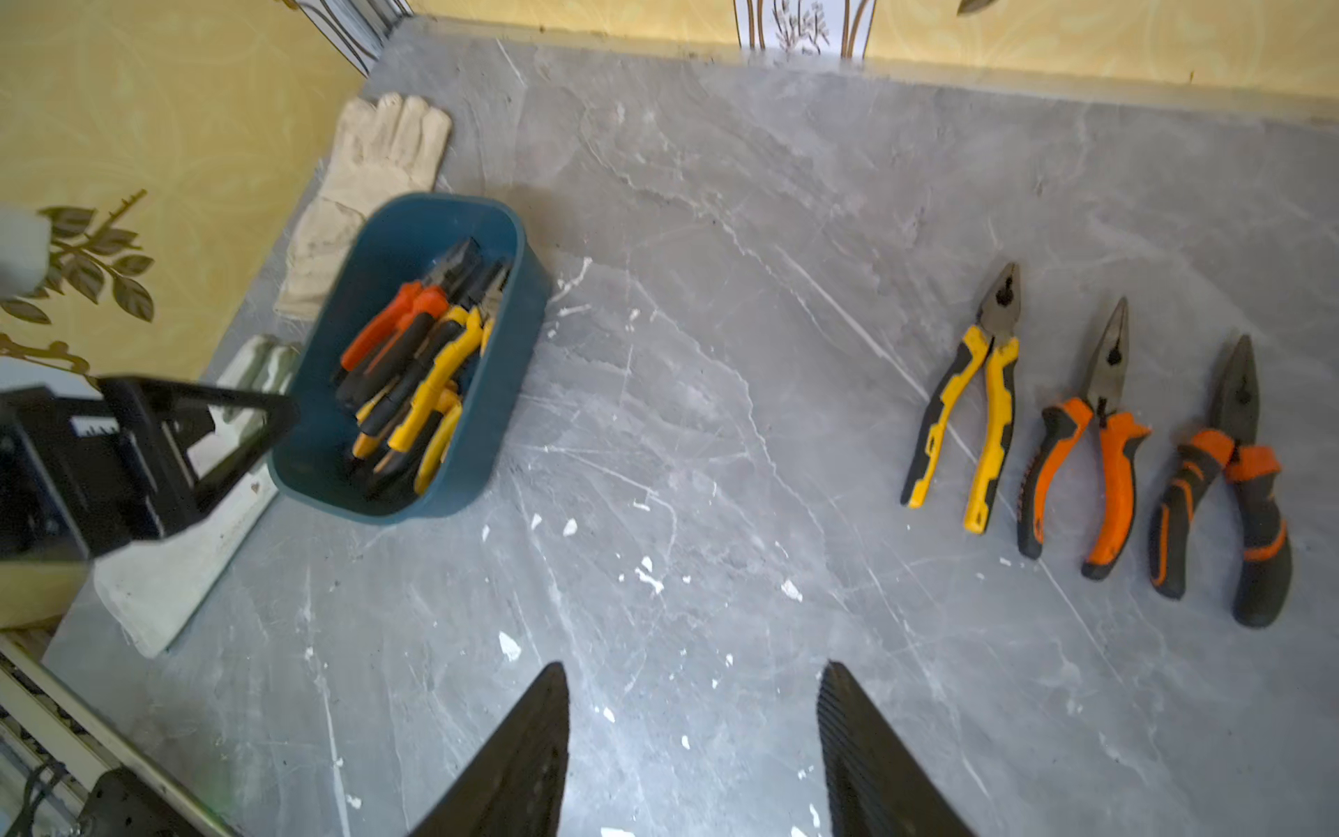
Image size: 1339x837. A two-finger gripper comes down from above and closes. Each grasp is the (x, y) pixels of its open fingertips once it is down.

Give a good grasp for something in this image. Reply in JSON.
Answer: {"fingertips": [[1019, 412], [1149, 451]]}

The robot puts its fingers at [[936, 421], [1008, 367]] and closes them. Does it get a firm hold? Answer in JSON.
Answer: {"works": false, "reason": "too_narrow"}

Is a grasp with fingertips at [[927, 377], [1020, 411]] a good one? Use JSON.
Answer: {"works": true}

